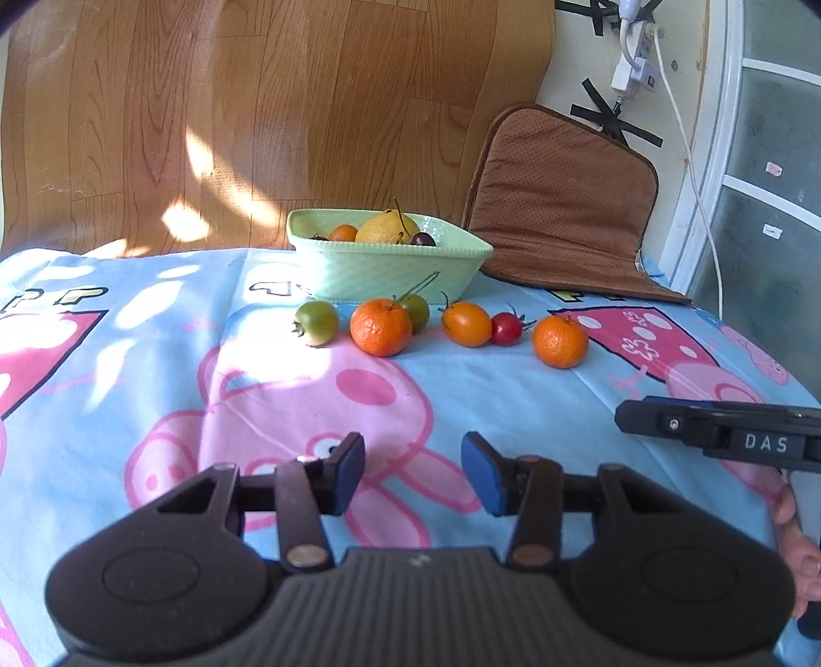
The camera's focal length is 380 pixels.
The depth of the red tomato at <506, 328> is 27.5 cm.
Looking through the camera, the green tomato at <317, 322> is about 23.3 cm away.
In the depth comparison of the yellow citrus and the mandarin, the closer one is the mandarin.
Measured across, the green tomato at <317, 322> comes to 2.8 cm.
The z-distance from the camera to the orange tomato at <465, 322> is 26.3 cm.
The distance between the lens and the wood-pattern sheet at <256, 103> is 34.3 cm.
